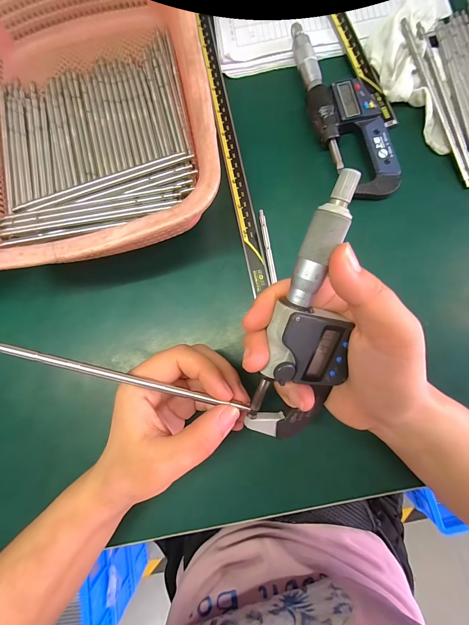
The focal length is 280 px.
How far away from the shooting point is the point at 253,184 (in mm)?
262

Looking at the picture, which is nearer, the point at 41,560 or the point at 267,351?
the point at 267,351

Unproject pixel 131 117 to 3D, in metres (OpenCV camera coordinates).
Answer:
(-0.097, -0.184, 0.264)

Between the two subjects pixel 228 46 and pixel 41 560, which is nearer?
pixel 41 560

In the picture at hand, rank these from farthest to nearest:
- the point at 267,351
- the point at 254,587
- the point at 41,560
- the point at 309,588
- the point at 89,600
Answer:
1. the point at 89,600
2. the point at 254,587
3. the point at 309,588
4. the point at 41,560
5. the point at 267,351

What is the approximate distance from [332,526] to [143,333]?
29.5 cm

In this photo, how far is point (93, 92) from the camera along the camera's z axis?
272 millimetres

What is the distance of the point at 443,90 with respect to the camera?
0.249m

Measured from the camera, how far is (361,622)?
0.618 ft

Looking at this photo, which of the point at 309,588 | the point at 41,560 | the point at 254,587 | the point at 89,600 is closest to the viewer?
the point at 41,560

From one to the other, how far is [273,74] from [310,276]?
257 mm

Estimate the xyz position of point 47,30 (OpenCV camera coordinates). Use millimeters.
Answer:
(-195, -293, 291)

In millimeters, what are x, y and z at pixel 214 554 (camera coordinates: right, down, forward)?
(-21, 257, 298)

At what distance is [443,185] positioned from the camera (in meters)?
0.253

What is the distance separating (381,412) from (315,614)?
0.166 metres

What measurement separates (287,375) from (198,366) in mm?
54

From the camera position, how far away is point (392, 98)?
0.255m

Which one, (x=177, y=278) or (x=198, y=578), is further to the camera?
(x=198, y=578)

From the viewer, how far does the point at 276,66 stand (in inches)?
10.89

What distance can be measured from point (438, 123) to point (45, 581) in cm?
46.1

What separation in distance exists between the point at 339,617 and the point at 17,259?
0.329m

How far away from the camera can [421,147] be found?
10.13 inches

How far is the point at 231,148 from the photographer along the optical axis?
26.6cm
